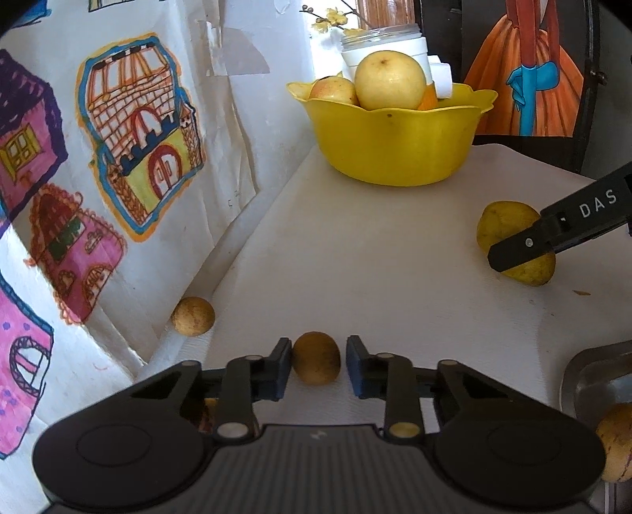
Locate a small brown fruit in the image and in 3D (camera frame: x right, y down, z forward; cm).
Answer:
(316, 358), at (-0.1, 4.0, 13.6)

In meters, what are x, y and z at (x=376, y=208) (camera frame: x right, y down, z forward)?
(0.052, -0.059, 0.256)

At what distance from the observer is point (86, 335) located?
0.318 ft

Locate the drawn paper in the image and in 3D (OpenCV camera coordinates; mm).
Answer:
[130, 157], at (-93, -57, 115)

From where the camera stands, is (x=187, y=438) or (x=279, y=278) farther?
(x=279, y=278)

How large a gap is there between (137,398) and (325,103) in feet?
0.76

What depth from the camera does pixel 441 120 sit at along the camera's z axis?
0.19 meters

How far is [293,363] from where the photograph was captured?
0.14 meters

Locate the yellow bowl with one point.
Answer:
[390, 138]

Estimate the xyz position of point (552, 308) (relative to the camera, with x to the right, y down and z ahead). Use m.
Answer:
(0.170, 0.025, 0.162)

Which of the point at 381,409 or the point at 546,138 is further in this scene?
the point at 546,138

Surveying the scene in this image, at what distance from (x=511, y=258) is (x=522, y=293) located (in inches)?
1.69

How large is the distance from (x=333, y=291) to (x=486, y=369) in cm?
11.2

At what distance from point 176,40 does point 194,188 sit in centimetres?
9.7

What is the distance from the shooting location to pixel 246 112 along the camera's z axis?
215 millimetres

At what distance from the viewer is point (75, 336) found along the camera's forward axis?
91mm

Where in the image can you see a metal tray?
[593, 367]

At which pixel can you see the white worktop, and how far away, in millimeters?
(395, 269), 205 millimeters

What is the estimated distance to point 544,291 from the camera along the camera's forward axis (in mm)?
172

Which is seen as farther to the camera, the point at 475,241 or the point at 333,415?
the point at 475,241

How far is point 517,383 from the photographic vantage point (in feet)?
0.44

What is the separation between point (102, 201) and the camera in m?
0.10
